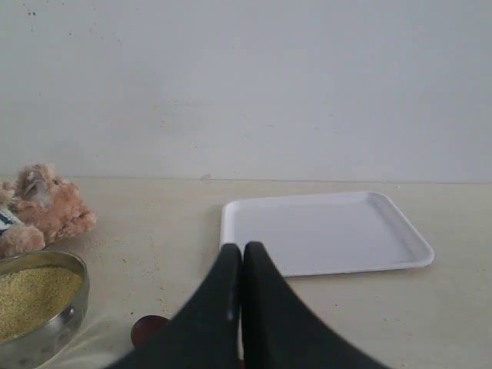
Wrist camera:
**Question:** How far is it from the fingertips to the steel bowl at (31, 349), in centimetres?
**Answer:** 29.4

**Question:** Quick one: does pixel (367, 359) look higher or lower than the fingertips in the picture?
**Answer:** lower

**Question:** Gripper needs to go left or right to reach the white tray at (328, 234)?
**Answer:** right

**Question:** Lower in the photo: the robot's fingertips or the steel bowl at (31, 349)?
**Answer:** the steel bowl at (31, 349)

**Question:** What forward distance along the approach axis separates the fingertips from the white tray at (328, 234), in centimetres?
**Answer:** 36.5

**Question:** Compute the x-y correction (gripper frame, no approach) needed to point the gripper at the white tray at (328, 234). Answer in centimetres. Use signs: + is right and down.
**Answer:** (12.3, 20.0)

